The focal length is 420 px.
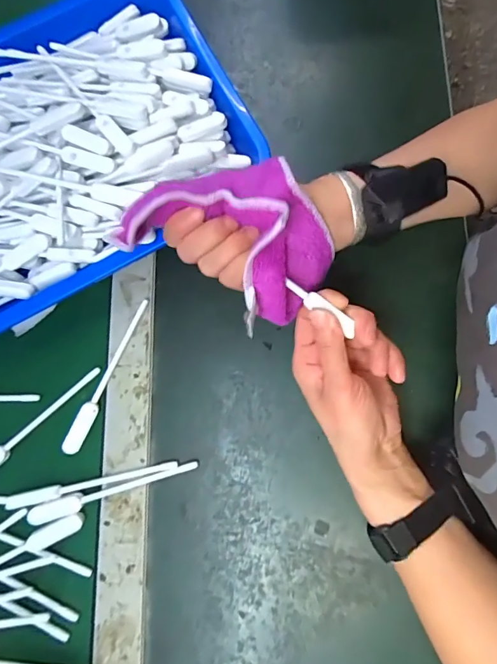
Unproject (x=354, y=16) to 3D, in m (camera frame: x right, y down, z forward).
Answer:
(0.116, -0.346, 0.404)

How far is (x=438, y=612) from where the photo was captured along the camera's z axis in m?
0.304

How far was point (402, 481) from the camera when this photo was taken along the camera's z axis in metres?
0.315

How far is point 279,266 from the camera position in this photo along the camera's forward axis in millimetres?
299

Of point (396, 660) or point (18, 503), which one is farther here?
point (18, 503)

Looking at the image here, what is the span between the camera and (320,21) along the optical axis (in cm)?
40.9

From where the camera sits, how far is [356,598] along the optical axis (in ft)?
1.213

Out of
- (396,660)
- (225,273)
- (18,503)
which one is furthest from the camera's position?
(18,503)

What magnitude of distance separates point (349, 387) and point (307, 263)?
0.097 m

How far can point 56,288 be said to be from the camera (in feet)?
1.253

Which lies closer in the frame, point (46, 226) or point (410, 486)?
point (410, 486)

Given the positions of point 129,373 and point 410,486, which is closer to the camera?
point 410,486

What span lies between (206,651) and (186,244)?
0.327 metres

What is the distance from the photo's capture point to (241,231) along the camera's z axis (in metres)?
0.303

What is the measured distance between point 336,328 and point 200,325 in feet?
0.505

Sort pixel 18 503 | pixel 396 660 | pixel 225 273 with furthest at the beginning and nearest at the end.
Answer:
1. pixel 18 503
2. pixel 396 660
3. pixel 225 273

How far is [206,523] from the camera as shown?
390mm

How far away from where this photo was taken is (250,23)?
412 millimetres

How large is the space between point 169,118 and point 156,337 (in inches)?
7.74

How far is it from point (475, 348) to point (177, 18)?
15.96 inches

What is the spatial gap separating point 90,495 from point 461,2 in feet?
4.908

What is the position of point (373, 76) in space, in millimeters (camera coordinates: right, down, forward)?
(132, -272, 396)

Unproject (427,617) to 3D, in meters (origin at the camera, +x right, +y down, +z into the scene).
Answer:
(0.129, 0.196, 0.311)
